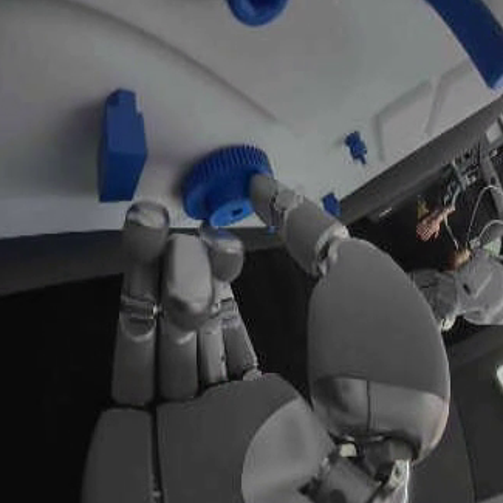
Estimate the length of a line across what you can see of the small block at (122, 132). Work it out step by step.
Actual size ≈ 3.2 cm
Edge pixels: (122, 88), (122, 200)
Apparent size = 200 - 88 = 112 px
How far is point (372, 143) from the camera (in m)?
0.172
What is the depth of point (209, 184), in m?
0.115
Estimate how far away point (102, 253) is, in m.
0.152
